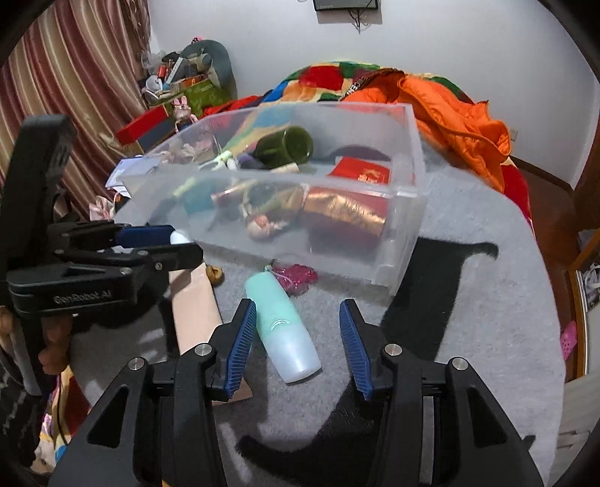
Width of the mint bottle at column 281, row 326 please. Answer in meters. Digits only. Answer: 0.025
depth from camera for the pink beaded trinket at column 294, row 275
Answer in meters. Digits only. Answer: 0.150
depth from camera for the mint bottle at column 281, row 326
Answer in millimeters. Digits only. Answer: 114
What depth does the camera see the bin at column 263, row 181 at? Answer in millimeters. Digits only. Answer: 111
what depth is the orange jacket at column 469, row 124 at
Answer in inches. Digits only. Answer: 12.2
